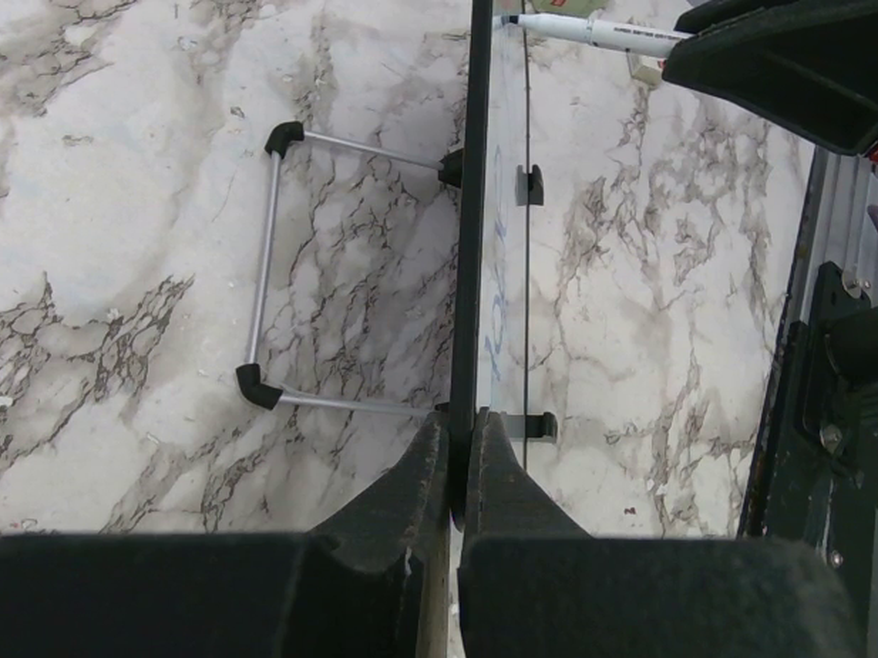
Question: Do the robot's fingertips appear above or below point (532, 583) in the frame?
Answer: above

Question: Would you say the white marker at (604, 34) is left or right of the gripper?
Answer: right

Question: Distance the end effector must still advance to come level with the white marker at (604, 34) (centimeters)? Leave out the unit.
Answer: 16.6

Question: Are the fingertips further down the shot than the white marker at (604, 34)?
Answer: yes

